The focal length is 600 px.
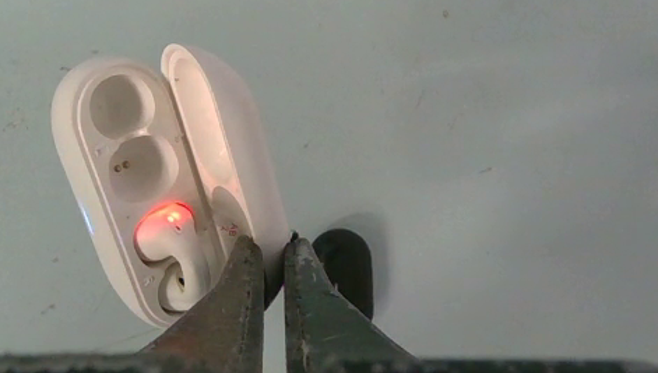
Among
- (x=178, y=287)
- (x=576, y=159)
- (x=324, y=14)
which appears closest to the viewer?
(x=178, y=287)

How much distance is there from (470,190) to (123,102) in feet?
1.003

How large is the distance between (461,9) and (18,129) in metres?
0.278

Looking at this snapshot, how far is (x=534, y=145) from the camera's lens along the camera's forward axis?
16.61 inches

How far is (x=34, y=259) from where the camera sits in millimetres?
305

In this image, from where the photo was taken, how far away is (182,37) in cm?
32.9

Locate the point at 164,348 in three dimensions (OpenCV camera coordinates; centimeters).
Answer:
(-2.2, 2.2, 7.9)

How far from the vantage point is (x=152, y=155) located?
13.7cm

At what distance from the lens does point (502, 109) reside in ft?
1.348

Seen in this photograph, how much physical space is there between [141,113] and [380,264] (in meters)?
0.266

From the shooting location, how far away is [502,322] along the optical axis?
41.9 cm

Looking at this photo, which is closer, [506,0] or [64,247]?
[64,247]

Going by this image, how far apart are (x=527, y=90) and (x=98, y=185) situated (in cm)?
34.8

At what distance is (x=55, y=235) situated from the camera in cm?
30.8

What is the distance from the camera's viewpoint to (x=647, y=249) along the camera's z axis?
0.464 meters

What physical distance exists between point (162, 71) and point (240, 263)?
4.9 centimetres

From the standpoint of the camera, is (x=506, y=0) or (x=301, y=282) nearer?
(x=301, y=282)

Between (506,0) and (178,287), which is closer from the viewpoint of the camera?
(178,287)

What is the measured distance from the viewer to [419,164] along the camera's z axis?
389 mm

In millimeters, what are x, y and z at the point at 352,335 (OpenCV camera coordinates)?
(3, 21, 86)

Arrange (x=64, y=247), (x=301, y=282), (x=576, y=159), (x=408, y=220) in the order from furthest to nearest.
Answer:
(x=576, y=159) > (x=408, y=220) > (x=64, y=247) > (x=301, y=282)

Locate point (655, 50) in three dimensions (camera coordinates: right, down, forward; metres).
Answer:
(0.238, -0.100, 0.458)

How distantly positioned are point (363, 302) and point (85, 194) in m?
0.246
